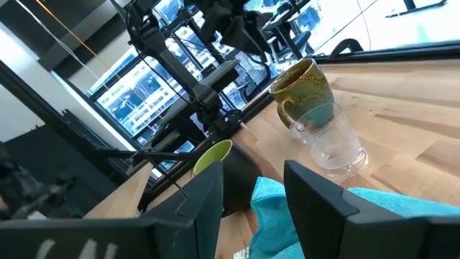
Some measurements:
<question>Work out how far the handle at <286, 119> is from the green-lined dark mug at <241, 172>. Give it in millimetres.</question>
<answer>Looks like 121 mm.</answer>
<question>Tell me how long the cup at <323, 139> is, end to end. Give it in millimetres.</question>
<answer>I'd put the cup at <323, 139> at 112 mm.</answer>
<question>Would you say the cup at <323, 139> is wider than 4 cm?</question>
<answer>yes</answer>
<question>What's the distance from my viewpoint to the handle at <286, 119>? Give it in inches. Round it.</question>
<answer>The depth is 16 in.</answer>
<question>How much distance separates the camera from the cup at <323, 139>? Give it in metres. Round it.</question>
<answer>I'd estimate 0.31 m.</answer>
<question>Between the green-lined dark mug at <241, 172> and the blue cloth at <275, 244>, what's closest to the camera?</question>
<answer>Pretty sure it's the blue cloth.</answer>
